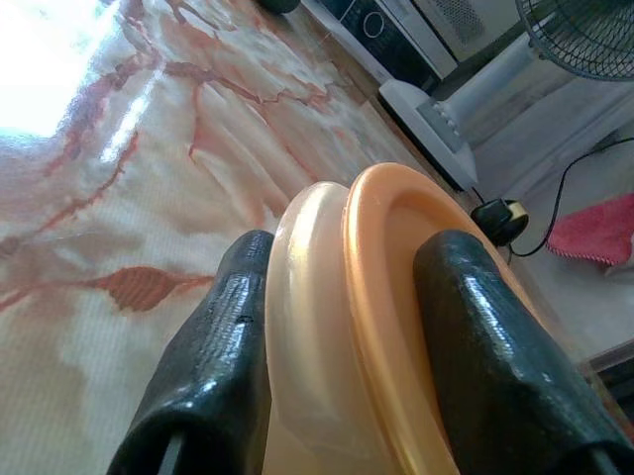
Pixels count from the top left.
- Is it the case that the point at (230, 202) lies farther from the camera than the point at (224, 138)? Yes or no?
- No.
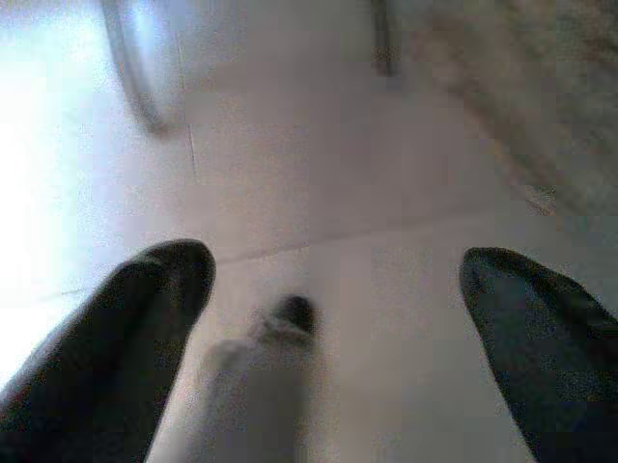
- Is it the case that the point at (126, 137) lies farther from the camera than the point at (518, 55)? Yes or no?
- No.
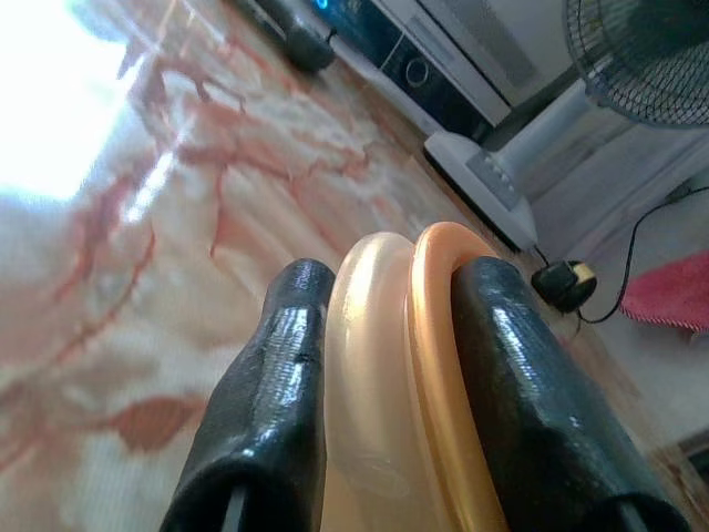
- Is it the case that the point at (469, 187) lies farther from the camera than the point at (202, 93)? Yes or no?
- Yes.
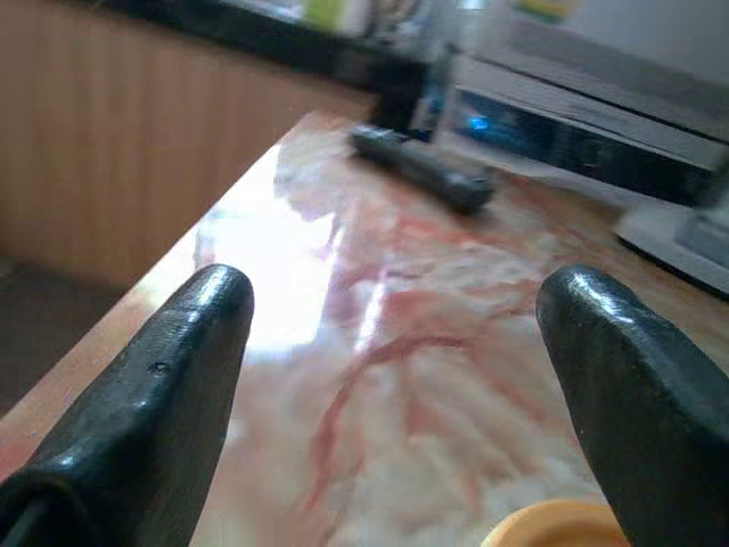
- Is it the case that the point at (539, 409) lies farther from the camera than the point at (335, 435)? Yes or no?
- Yes.
